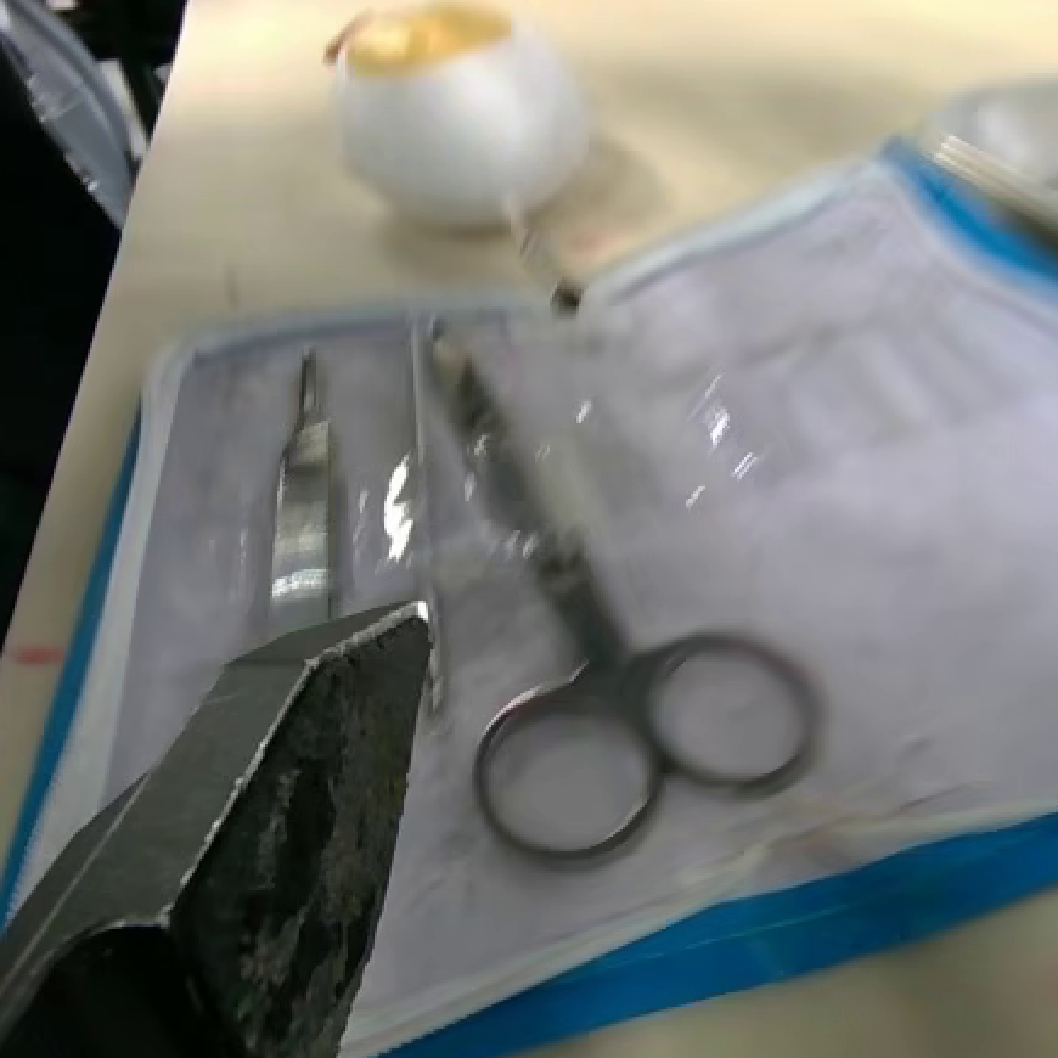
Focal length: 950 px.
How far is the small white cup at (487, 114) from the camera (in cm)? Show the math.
Actual span ≈ 6.6 cm
Opposite edges: (341, 137), (584, 99)
Span in pixels = √((584 − 341)² + (137 − 99)²) = 246 px
Distance = focal length × actual span / span in pixels = 950 × 6.6 / 246 = 25.5 cm
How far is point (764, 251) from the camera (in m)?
0.24
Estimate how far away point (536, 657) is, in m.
0.14
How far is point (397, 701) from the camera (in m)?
0.09
